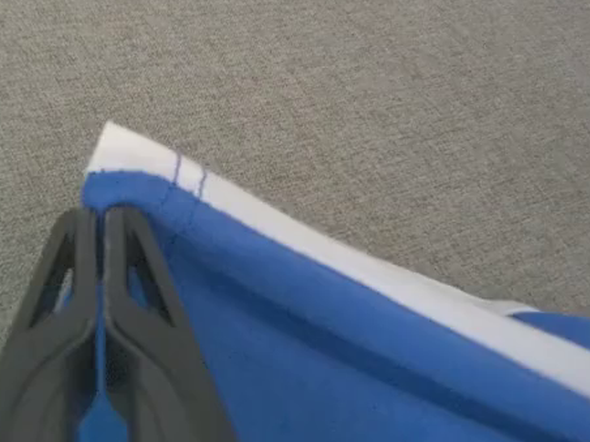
Input: I'd like to know the distance between the spot at [0, 168] and the spot at [299, 119]. Measure in inches. Format: JSON
Output: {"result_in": 4.2}
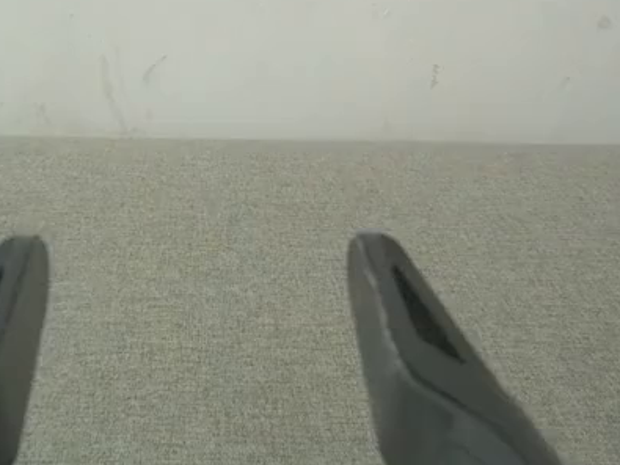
Input: I'd like to know the distance between the spot at [415, 407] and the spot at [551, 184]. Measure in inches. Format: JSON
Output: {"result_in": 15.6}
